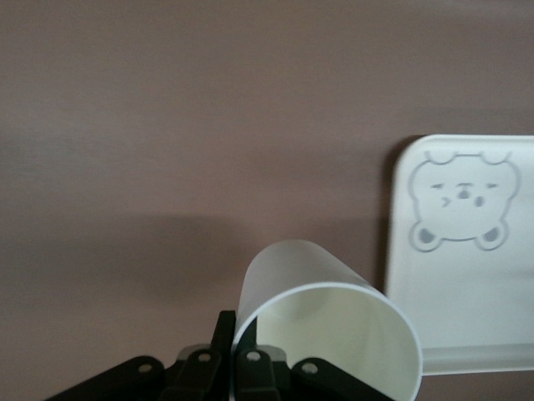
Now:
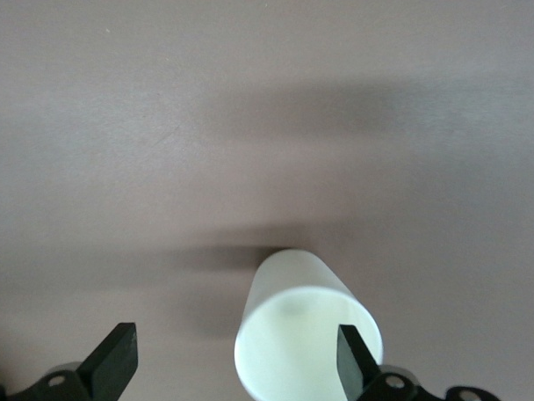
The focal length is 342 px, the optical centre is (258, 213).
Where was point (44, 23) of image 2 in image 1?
out of view
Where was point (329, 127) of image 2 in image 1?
out of view
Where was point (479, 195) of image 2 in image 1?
[97, 171]
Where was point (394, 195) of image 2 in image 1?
[18, 163]
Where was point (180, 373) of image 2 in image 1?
out of view
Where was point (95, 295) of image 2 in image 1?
out of view
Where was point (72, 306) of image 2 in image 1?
out of view
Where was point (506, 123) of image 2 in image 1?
[112, 109]
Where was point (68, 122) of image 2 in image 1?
out of view
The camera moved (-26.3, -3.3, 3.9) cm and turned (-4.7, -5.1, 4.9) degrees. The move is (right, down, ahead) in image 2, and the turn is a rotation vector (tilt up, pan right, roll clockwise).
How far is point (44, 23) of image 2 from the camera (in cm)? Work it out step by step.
Same point in image 1: out of view, so can't triangulate
Depth ≈ 20.8 cm
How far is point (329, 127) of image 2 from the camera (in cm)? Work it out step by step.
Same point in image 1: out of view, so can't triangulate
Depth ≈ 22.5 cm
